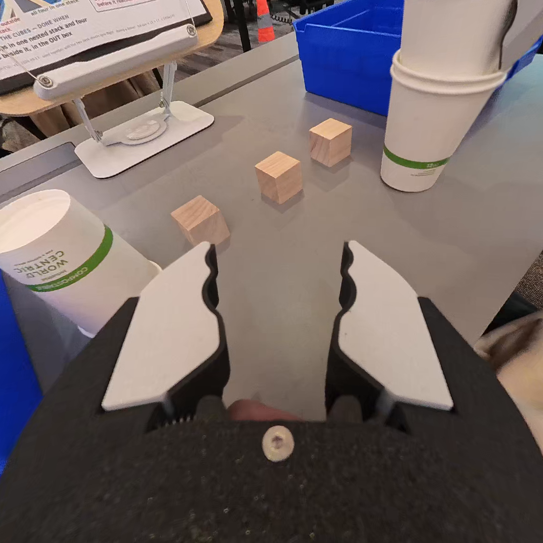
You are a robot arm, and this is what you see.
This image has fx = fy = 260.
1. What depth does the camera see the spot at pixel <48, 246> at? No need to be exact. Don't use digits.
Eighteen centimetres
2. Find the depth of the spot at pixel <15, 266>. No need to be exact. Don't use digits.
Eighteen centimetres
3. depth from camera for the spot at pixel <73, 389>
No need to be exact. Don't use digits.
Seven centimetres
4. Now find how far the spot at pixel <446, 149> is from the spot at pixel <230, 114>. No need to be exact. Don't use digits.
Thirty-eight centimetres
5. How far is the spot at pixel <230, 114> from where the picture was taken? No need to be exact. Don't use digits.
Forty-seven centimetres
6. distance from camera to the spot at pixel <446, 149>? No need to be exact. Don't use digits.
Twenty-four centimetres
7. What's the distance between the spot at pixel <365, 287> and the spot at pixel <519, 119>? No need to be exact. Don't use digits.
Forty-four centimetres
